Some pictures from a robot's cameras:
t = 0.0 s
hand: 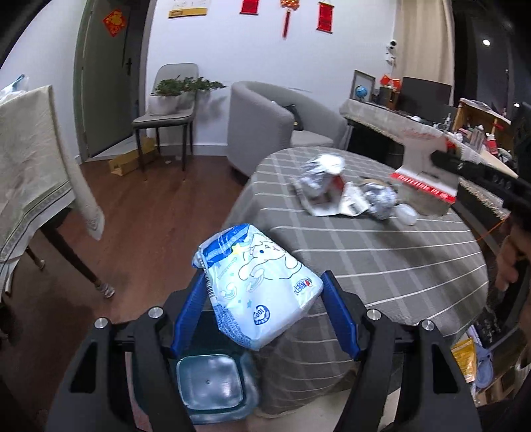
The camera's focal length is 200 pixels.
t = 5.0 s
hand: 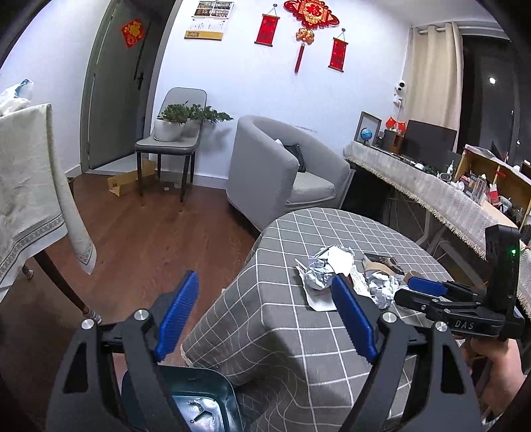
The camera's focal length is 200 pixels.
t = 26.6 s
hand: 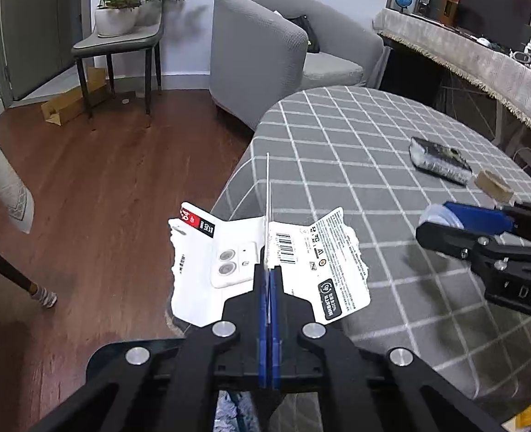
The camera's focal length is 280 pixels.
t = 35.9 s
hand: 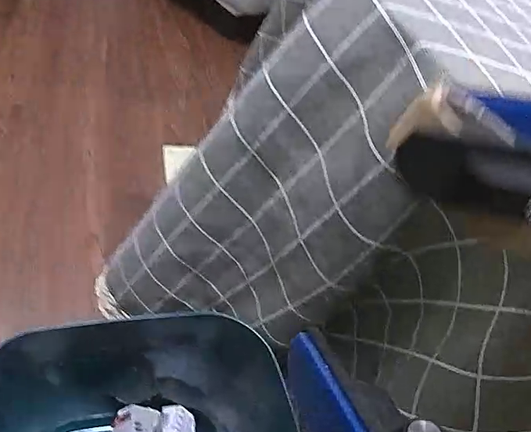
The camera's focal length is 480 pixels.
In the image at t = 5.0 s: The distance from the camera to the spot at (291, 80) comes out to 52.8 in.
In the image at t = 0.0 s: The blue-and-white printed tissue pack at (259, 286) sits 4.3 in from the camera.
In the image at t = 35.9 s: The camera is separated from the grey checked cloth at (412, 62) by 8.1 in.
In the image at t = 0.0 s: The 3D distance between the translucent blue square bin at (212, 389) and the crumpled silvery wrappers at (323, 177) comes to 23.2 in.
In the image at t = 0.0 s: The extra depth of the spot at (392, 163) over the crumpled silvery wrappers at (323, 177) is 51.8 in.
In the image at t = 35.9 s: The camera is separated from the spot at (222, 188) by 12.9 in.
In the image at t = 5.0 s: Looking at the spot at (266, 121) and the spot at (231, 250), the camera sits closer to the spot at (231, 250).
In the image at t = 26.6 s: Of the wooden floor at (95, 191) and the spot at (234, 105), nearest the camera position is the wooden floor at (95, 191).
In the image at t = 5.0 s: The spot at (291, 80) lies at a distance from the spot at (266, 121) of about 17.7 in.
